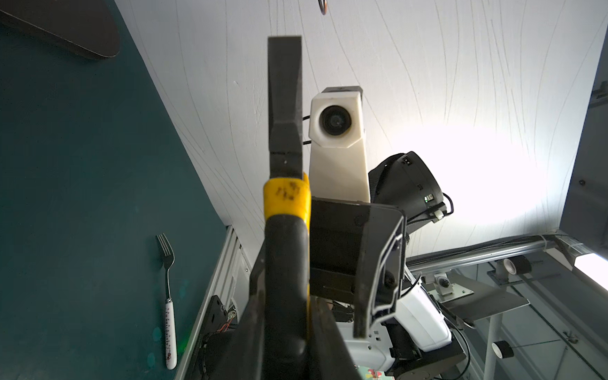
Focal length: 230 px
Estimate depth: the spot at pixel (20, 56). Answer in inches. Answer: 8.9 inches
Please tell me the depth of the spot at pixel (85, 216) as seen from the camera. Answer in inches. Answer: 10.3 inches
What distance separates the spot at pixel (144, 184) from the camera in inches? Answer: 14.6 inches
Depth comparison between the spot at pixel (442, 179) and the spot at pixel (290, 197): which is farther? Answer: the spot at pixel (442, 179)
